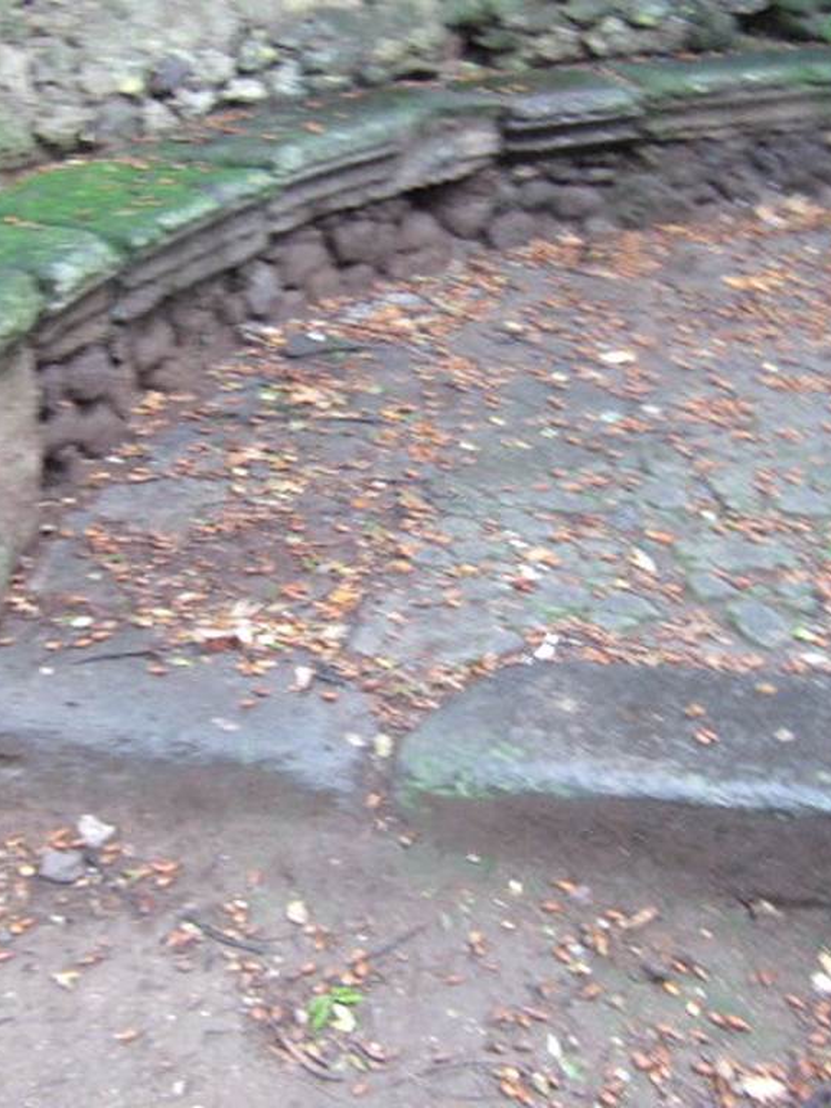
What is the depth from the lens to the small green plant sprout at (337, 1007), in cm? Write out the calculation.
Opposite edges: (306, 1005), (359, 1005)
Actual size across the view: about 8.1 cm
Size in pixels = 359 - 306 = 53 px
Focal length: about 1670 px
Depth = focal length * actual size / size in pixels = 1670 * 8.1 / 53 = 255.2 cm
